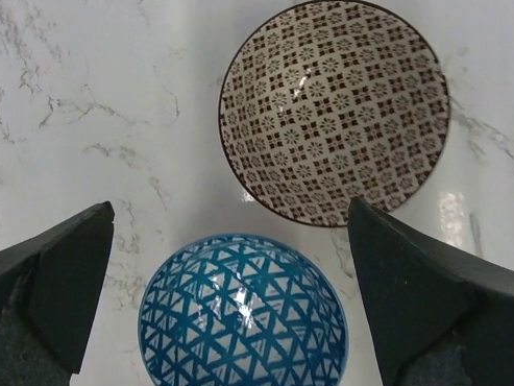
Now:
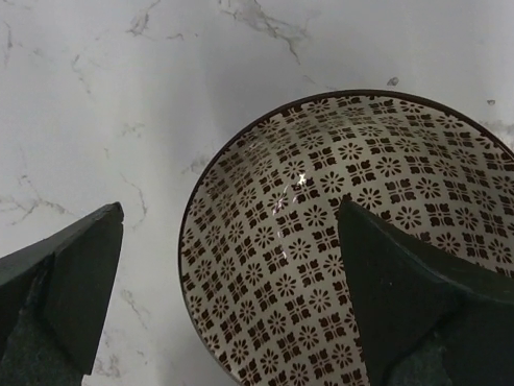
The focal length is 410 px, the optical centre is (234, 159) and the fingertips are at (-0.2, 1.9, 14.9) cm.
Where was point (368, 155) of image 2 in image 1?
[341, 69]
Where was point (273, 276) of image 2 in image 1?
[272, 151]
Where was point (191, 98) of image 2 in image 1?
[222, 32]
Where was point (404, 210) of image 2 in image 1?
[363, 109]
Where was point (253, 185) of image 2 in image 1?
[265, 79]
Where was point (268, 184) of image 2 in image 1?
[274, 83]
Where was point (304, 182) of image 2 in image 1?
[298, 87]
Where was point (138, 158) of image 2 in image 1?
[177, 73]
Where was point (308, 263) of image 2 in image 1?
[296, 147]
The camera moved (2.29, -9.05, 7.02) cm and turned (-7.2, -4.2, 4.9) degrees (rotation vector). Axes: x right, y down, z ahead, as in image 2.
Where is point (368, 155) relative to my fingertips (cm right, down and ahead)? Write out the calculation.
Match in image 1: (341, 69)
Lens distortion: small
Corrected for the turn = (341, 69) rotated by (7.2, 4.2, -4.9) degrees = (368, 0)
Parallax in y = 0 - 155 = -155 px
Pixels from centre = 0 - 159 = -159 px
Depth = (focal length · move down - pixels from centre · move ahead) / parallax = (410 · (-9.05) - (-159) · 7.02) / (-155) = (-3710.5 - (-1116.18)) / (-155) = -2594.32 / (-155) = 16.7 cm
Right of the camera = (x - centre x) · depth / focal length = (368 - 234) · 16.7 / 410 = 5.5 cm
Down from the camera = (y - centre y) · depth / focal length = (155 - 159) · 16.7 / 410 = -0.2 cm
From the fingertips = (right, down, depth) - fingertips = (5.5, -0.2, 16.7) - (-0.2, 1.9, 14.9) = (5.7, -2.1, 1.8) cm
Between the fingers? no
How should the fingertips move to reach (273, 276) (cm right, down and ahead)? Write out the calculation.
Match in image 1: (272, 151)
Lens distortion: small
Corrected for the turn = (272, 151) rotated by (7.2, 4.2, -4.9) degrees = (300, 94)
Parallax in y = 94 - 276 = -182 px
Pixels from centre = 94 - 159 = -65 px
Depth = (focal length · move down - pixels from centre · move ahead) / parallax = (410 · (-9.05) - (-65) · 7.02) / (-182) = (-3710.5 - (-456.3)) / (-182) = -3254.2 / (-182) = 17.9 cm
Right of the camera = (x - centre x) · depth / focal length = (273 - 234) · 17.9 / 410 = 1.7 cm
Down from the camera = (y - centre y) · depth / focal length = (276 - 159) · 17.9 / 410 = 5.1 cm
From the fingertips = (right, down, depth) - fingertips = (1.7, 5.1, 17.9) - (-0.2, 1.9, 14.9) = (1.9, 3.2, 3.0) cm
Between the fingers? no
